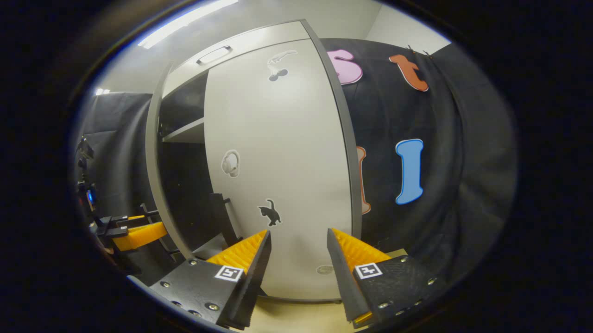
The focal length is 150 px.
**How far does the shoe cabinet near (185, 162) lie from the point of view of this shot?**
Approx. 429 mm

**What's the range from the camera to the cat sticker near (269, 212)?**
Approx. 231 mm

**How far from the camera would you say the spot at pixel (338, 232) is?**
Approx. 129 mm

